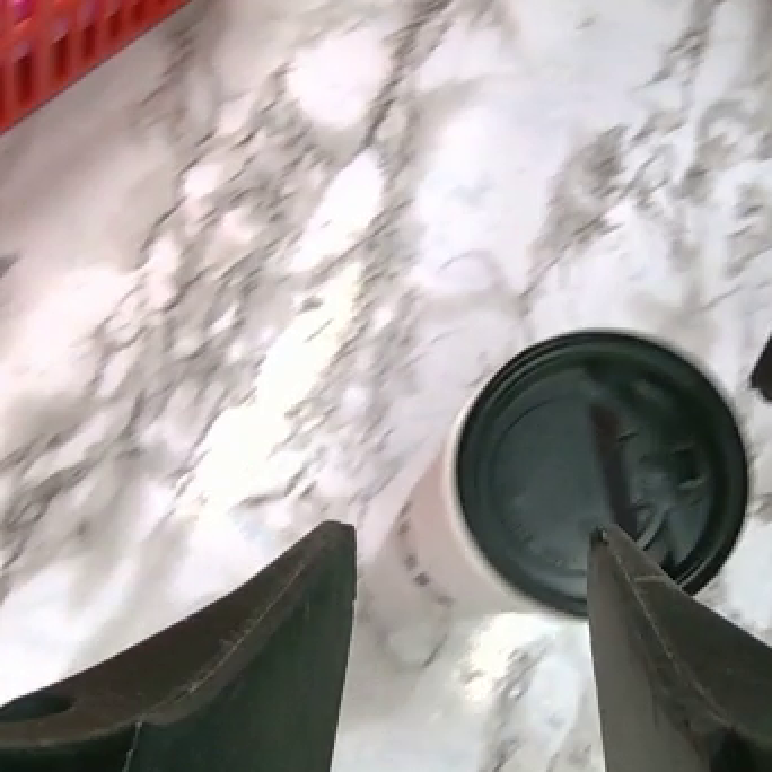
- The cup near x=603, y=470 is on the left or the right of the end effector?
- Right, judging by the image.
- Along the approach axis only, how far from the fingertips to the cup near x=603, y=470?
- 9.3 cm more.
